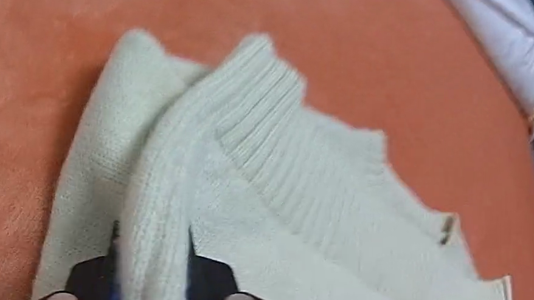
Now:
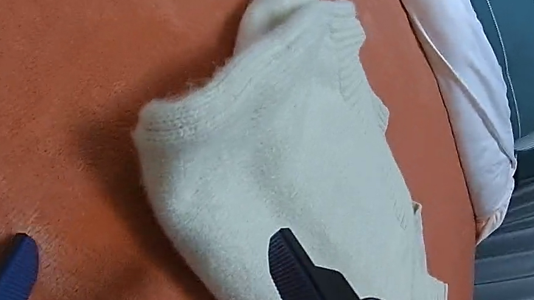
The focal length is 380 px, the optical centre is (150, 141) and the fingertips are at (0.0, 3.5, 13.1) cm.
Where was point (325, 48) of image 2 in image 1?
[211, 180]
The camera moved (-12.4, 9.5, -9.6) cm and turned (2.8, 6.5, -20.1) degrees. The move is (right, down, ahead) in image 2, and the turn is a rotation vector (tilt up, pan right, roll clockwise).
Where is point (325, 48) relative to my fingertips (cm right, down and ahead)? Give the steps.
In image 1: (211, 180)
Lens distortion: too large to triangulate
Depth by eye: about 22.8 cm
Right of the camera: about 11.6 cm
Down from the camera: about -6.2 cm
From the fingertips = (right, down, depth) - fingertips = (11.6, -6.2, 22.8) - (0.0, 3.5, 13.1) = (11.6, -9.7, 9.7) cm
Between the fingers? no
